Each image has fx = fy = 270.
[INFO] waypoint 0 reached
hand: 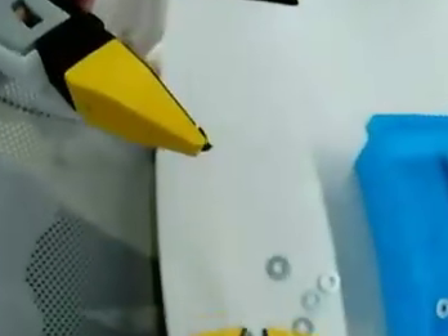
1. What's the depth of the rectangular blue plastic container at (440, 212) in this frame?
17.2 centimetres.
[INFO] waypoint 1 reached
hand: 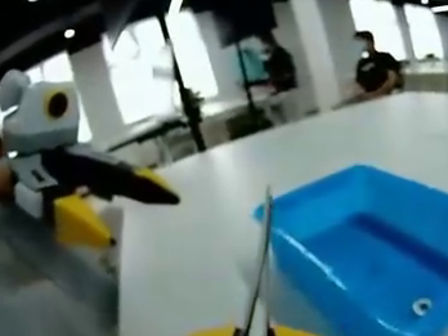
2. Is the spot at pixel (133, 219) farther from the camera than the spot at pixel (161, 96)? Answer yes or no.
No.
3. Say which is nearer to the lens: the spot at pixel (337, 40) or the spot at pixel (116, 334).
The spot at pixel (116, 334).
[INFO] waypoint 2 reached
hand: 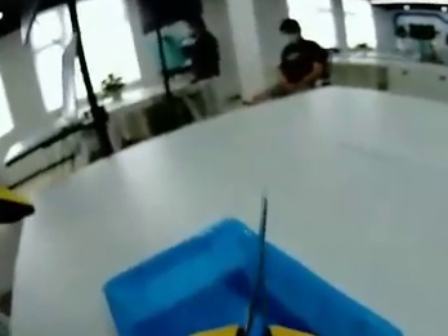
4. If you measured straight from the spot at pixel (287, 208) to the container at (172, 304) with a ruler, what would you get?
17.9 centimetres.
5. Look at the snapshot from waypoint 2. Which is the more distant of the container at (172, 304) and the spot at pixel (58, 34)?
The spot at pixel (58, 34).
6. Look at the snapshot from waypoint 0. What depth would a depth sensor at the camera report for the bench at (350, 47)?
26.9 centimetres.
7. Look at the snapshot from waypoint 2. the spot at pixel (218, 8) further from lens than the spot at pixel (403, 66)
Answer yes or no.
Yes.
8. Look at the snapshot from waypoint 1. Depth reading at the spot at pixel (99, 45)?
360.0 centimetres.
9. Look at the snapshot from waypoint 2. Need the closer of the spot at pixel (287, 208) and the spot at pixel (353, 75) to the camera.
The spot at pixel (287, 208).
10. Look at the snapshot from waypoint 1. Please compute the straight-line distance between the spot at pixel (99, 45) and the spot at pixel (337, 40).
352.5 centimetres.
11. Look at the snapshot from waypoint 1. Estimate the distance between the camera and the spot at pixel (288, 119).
238.1 centimetres.
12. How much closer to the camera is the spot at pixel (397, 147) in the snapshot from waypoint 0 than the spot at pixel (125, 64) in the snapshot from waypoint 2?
346.6 centimetres.
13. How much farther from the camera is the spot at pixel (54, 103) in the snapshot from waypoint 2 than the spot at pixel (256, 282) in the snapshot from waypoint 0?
315.0 centimetres.
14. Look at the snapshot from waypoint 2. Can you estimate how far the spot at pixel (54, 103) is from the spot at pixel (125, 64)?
117.9 centimetres.
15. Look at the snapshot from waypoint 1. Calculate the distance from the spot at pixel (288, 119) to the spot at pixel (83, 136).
310.4 centimetres.
